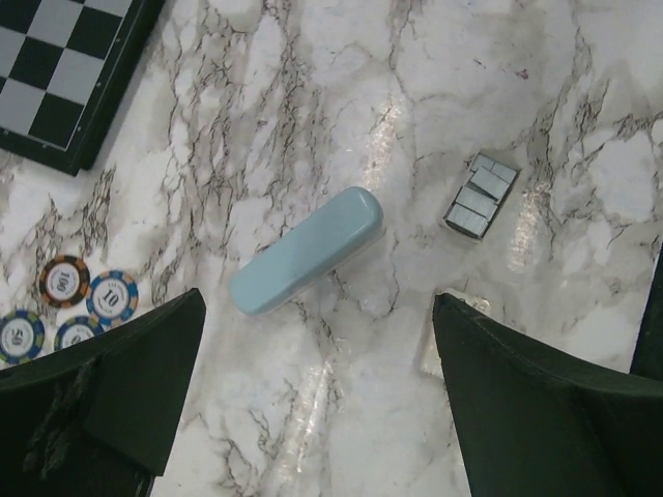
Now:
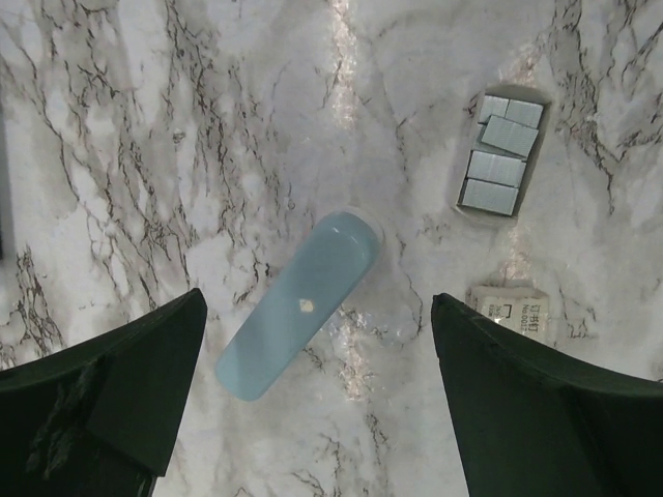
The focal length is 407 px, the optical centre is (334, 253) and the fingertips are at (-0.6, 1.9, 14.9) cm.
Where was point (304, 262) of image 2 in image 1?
[320, 214]
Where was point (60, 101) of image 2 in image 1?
[188, 77]
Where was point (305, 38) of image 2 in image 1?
[371, 88]
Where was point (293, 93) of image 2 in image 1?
[352, 118]
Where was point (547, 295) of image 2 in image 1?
[493, 307]
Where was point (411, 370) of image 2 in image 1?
[375, 342]
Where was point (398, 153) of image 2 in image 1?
[411, 177]
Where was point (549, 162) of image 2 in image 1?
[513, 211]
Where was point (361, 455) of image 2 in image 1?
[312, 407]
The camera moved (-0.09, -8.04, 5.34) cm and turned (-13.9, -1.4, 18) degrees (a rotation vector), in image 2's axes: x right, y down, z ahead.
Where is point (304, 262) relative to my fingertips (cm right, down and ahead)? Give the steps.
Same point in image 1: (320, 214)
Lens distortion: small
With the camera's turn undone = (320, 214) rotated by (13.9, 1.4, -18) degrees = (301, 117)
Disparity in y = 117 - 262 = -145 px
Pixels from centre = 117 - 253 = -136 px
Depth = (focal length * move down - pixels from centre * move ahead) / disparity = (407 * (-8.04) - (-136) * 5.34) / (-145) = (-3272.28 - (-726.24)) / (-145) = -2546.04 / (-145) = 17.6 cm
Right of the camera = (x - centre x) * depth / focal length = (304 - 334) * 17.6 / 407 = -1.3 cm
Down from the camera = (y - centre y) * depth / focal length = (262 - 253) * 17.6 / 407 = 0.4 cm
From the fingertips = (right, down, depth) - fingertips = (-1.3, 0.4, 17.6) - (-0.6, 1.9, 14.9) = (-0.7, -1.5, 2.7) cm
Between the fingers? no
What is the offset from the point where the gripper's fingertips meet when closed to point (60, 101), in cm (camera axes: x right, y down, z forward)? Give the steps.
Same point in image 1: (188, 77)
Lens distortion: small
With the camera's turn undone = (188, 77) rotated by (13.9, 1.4, -18) degrees = (111, 11)
Disparity in y = 11 - 101 = -90 px
Pixels from centre = 11 - 253 = -242 px
Depth = (focal length * move down - pixels from centre * move ahead) / disparity = (407 * (-8.04) - (-242) * 5.34) / (-90) = (-3272.28 - (-1292.28)) / (-90) = -1980 / (-90) = 22.0 cm
Right of the camera ~ -15.0 cm
Down from the camera ~ -8.3 cm
From the fingertips = (right, down, depth) - fingertips = (-15.0, -8.3, 22.0) - (-0.6, 1.9, 14.9) = (-14.4, -10.2, 7.1) cm
Between the fingers? no
